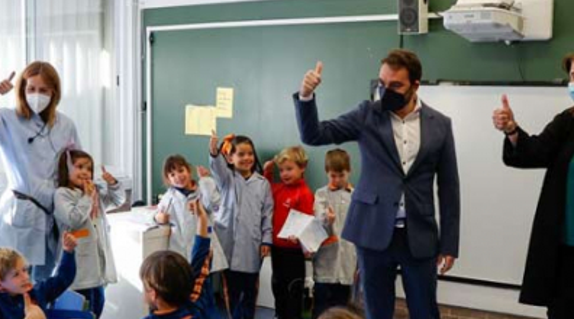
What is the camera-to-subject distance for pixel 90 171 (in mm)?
4879

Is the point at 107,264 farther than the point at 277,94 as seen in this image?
No

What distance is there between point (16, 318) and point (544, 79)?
345 centimetres

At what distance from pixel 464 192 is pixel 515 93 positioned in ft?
2.36

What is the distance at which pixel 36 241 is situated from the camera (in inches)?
187

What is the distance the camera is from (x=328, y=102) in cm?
655

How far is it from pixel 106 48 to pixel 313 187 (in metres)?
2.35

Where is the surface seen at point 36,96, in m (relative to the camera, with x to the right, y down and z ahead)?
(-1.29, -0.32, 4.78)

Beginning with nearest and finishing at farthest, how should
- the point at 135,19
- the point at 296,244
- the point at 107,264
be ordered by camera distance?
the point at 107,264 < the point at 296,244 < the point at 135,19

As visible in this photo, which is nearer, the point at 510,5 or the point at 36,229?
the point at 36,229

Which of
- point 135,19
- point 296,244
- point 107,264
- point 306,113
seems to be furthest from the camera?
point 135,19

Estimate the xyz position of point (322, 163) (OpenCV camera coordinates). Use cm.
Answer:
(25, 3, 652)

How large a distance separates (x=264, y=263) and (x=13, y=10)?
266cm

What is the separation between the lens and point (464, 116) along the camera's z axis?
5.95m

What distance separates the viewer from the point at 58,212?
187 inches

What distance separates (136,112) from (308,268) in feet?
7.03

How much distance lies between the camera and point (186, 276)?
3269 millimetres

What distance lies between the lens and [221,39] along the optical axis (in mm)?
7126

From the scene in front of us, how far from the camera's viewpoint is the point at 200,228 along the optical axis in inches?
192

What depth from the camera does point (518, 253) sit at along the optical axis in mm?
5772

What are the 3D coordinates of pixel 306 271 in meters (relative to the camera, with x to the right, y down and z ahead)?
(0.14, 0.81, 6.60)

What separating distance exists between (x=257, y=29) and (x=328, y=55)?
0.67 m

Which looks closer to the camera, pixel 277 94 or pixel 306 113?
pixel 306 113
